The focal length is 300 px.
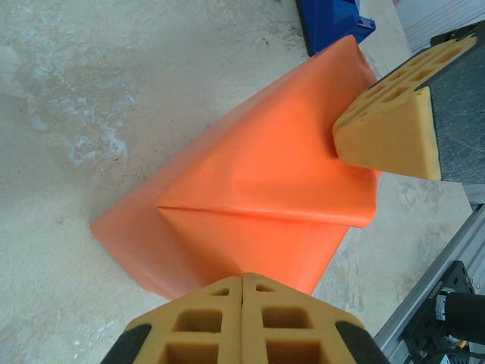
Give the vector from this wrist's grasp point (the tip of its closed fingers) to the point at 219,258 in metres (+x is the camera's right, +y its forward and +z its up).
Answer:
(-0.007, 0.001, 0.009)

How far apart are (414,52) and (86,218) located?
2.260 ft

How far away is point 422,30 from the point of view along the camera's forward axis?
59.2 cm

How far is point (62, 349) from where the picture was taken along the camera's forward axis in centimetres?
19.0

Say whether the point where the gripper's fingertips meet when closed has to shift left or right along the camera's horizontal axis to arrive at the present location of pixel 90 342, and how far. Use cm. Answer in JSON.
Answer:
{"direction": "left", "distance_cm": 10.2}

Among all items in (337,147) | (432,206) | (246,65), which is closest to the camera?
(337,147)

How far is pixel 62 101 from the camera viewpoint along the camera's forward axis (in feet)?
0.71

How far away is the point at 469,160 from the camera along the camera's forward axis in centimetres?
10.8

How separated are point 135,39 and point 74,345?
243mm

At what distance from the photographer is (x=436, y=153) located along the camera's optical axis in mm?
108

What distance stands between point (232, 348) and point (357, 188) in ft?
0.33

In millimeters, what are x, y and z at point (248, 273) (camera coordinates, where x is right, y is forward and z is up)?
(3, 91, -29)

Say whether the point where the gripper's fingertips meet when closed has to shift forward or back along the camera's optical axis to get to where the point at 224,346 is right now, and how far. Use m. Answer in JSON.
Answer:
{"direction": "back", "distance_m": 0.037}

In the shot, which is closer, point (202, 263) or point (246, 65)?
point (202, 263)

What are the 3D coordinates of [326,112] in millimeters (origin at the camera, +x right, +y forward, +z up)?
(41, 137, 31)

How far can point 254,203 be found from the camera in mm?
102

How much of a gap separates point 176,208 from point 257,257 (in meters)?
0.03

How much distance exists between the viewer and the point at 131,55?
0.832ft

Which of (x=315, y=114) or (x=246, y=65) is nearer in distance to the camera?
(x=315, y=114)

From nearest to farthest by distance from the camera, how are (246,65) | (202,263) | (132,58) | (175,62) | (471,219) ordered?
1. (202,263)
2. (132,58)
3. (175,62)
4. (246,65)
5. (471,219)

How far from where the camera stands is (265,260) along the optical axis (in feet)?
0.33

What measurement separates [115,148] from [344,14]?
1.000 ft

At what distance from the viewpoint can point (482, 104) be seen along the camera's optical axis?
0.10 meters

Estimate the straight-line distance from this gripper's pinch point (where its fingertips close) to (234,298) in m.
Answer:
0.02

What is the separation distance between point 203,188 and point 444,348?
0.47m

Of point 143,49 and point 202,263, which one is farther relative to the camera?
point 143,49

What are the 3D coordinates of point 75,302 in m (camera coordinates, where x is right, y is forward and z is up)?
(-0.111, 0.199, -0.083)
